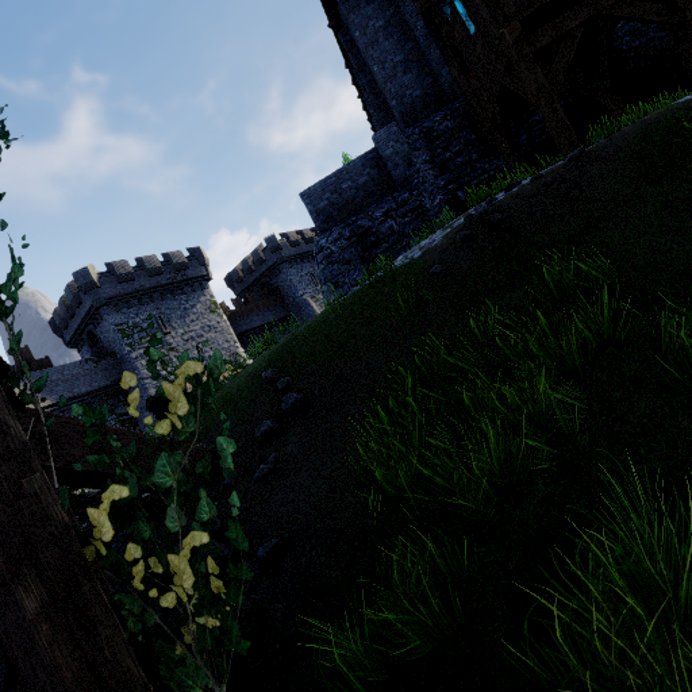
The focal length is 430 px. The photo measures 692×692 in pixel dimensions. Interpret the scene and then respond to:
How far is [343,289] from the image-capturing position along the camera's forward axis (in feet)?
48.3

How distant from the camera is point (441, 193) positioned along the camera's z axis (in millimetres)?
14486

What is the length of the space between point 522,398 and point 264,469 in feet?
9.68

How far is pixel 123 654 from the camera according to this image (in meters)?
2.18

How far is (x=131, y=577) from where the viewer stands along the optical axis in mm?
2436

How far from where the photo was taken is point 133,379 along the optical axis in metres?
2.34

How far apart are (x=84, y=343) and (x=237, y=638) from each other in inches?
1730

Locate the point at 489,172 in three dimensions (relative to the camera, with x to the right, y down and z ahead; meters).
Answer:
(4.92, -5.95, 14.41)

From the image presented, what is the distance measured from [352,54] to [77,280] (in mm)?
27815

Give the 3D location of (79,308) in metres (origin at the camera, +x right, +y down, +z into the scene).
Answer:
(-22.48, -3.21, 36.95)

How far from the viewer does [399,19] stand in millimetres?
15560

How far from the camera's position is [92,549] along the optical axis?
2.34m

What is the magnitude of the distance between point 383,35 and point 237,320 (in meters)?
34.2

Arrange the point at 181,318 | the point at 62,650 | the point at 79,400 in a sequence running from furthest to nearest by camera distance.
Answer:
the point at 181,318 > the point at 79,400 > the point at 62,650

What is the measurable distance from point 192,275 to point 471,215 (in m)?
37.7

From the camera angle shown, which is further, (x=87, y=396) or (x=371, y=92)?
(x=87, y=396)

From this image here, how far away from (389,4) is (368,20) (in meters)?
0.95

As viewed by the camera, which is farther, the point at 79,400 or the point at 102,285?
the point at 102,285

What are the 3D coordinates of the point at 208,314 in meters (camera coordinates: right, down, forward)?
(-12.89, -3.07, 40.97)

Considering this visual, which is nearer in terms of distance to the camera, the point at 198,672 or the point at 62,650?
the point at 62,650

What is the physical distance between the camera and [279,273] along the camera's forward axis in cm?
5034

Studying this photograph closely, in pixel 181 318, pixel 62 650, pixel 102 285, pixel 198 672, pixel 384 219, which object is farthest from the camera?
pixel 181 318

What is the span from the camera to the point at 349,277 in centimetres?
1473
